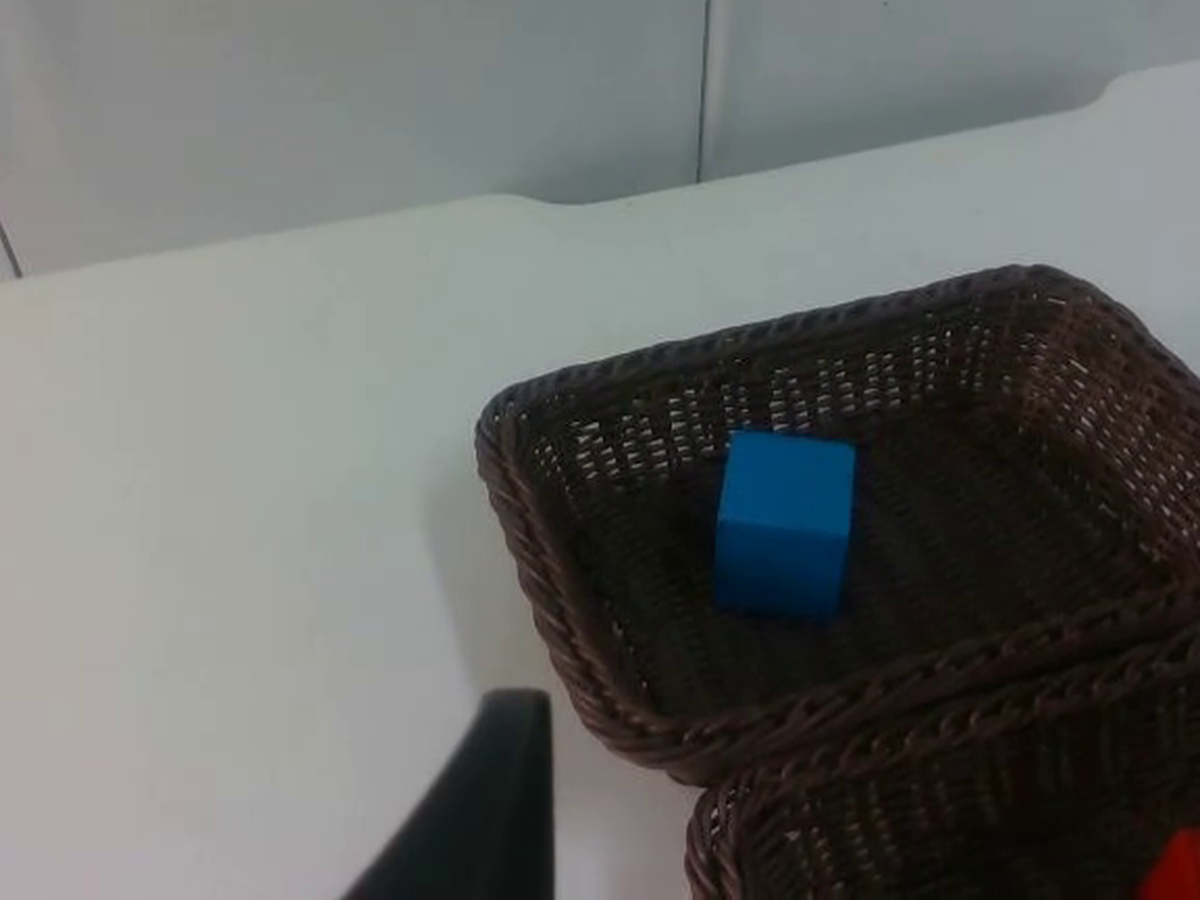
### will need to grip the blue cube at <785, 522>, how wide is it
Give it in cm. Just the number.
4.9

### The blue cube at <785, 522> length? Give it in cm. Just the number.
7.1

